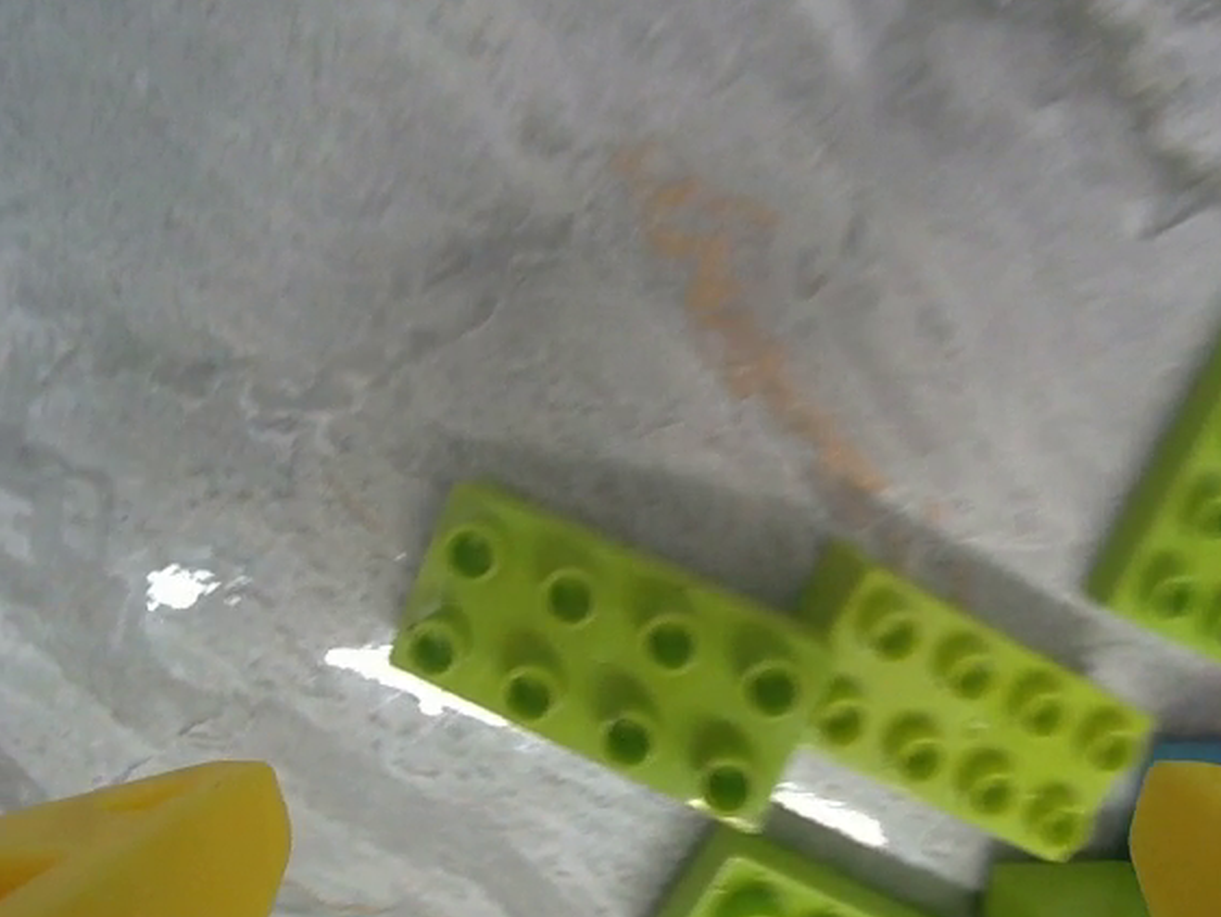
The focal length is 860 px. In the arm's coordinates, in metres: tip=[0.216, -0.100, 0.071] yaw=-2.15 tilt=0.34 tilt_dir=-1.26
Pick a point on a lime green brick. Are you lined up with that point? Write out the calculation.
Lime green brick: pixel (681, 685)
Spot straight below the gripper: (656, 686)
Gap right in the image ≈ 0.004 m
Gap up in the image ≈ -0.001 m
Image right, in the arm's axes = (cos(yaw), sin(yaw)) = (cos(-2.15), sin(-2.15)) = (-0.547, -0.837)
Image up, in the arm's axes = (-sin(yaw), cos(yaw)) = (0.837, -0.547)
Move = gap right × image right + gap up × image up = 0.004 × (-0.547, -0.837) + (-0.001) × (0.837, -0.547) = (-0.003, -0.003) m
New position = tip + move = (0.216, -0.100) + (-0.003, -0.003) = (0.213, -0.103) m
Distance to move = √((-0.003)² + (-0.003)²) = 0.004 m
Lined up (within 0.02 m)? 0.004 < 0.02, so yes
